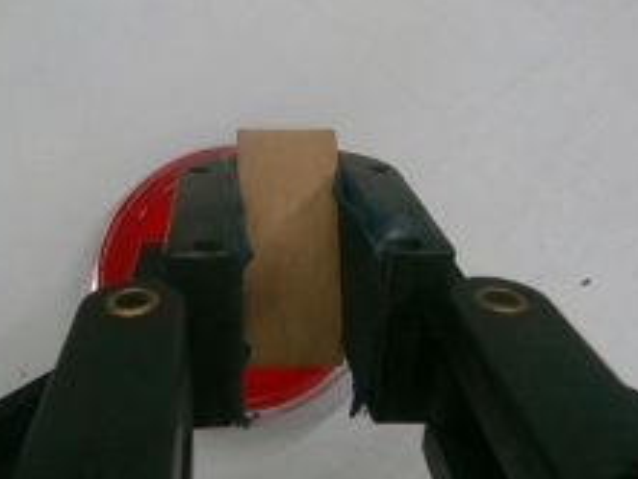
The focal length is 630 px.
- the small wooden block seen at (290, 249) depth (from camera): 103 millimetres
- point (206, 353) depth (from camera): 83 millimetres
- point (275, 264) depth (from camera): 103 millimetres
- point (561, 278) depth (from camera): 193 millimetres
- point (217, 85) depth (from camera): 208 millimetres
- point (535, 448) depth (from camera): 59 millimetres
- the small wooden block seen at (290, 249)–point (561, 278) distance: 118 millimetres
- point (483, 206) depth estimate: 199 millimetres
